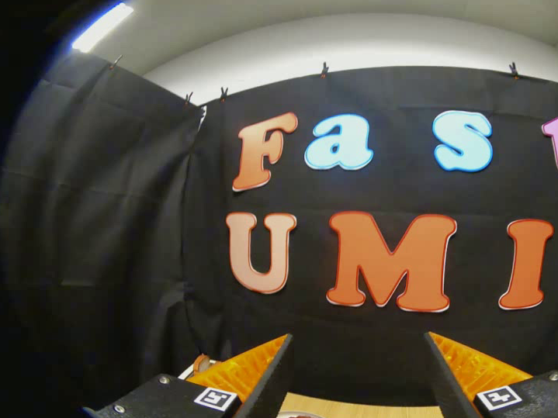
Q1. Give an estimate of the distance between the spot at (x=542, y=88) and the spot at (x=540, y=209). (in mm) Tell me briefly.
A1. Estimated: 530 mm.

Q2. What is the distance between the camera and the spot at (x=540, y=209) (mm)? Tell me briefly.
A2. Approximately 402 mm.

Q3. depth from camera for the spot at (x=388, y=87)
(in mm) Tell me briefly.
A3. 691 mm from the camera.

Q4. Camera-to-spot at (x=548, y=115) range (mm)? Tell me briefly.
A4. Looks like 396 mm.

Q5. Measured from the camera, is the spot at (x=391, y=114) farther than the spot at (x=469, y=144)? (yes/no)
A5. Yes.

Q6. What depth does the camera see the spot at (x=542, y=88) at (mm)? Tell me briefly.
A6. Around 403 mm.

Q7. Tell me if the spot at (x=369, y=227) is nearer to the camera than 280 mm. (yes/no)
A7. No.

